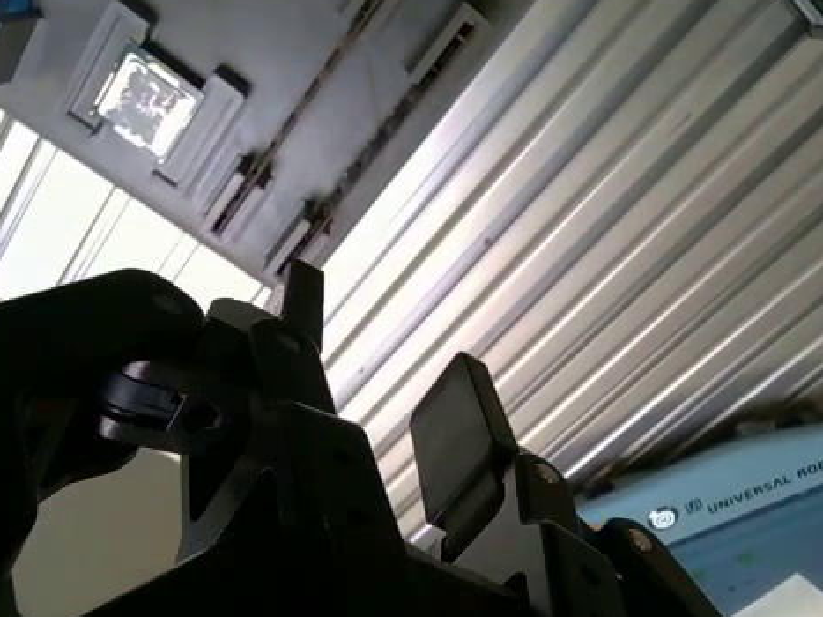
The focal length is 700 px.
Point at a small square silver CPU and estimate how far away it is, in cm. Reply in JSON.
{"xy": [148, 104], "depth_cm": 30.0}
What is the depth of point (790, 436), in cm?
36.5
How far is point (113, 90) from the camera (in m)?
0.298
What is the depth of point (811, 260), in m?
0.349
